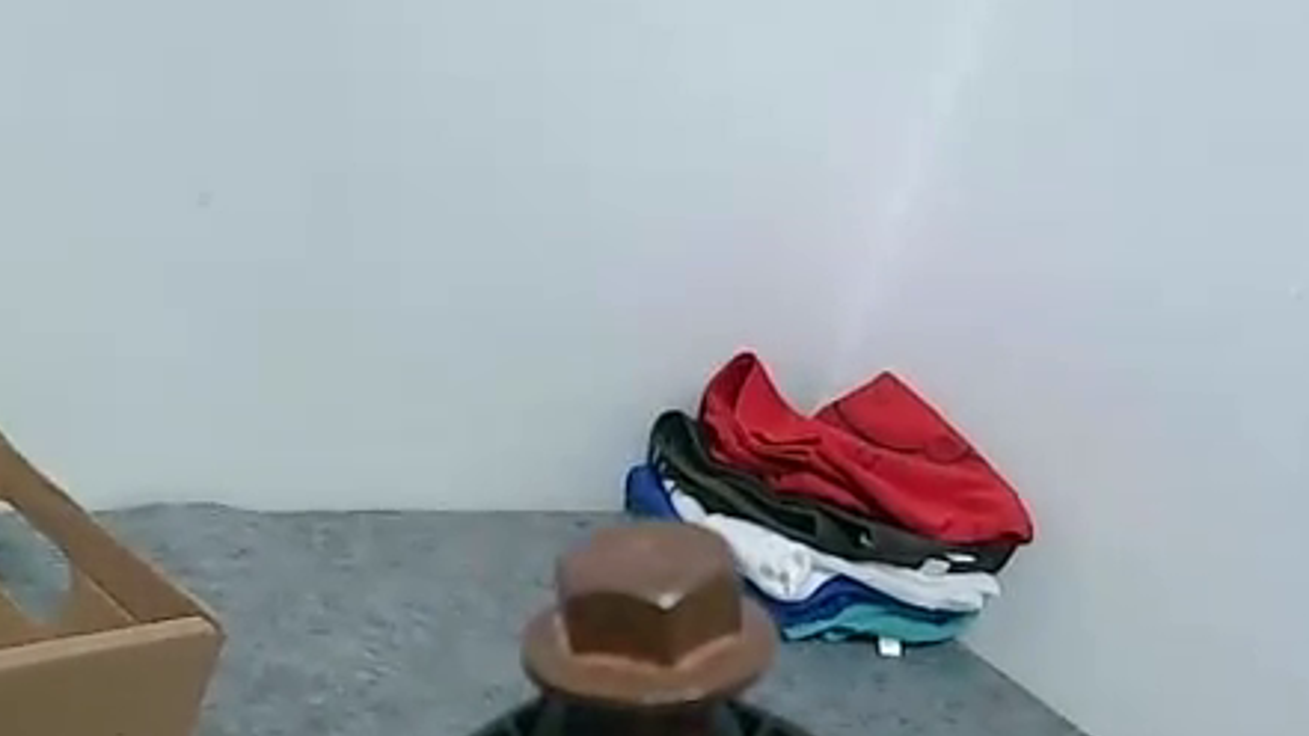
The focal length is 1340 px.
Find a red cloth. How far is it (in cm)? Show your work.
Pixel: (883, 455)
Edge pixels: (704, 394), (1008, 485)
Apparent span = √((1008 - 704)² + (485 - 394)²) = 317 px
Actual span ≈ 18.1 cm
Depth = focal length × actual span / apparent span = 1340 × 18.1 / 317 = 76.5 cm
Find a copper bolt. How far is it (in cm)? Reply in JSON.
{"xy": [663, 660], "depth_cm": 11.4}
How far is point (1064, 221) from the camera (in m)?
0.741
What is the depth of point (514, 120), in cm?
58.8
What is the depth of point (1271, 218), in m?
0.668
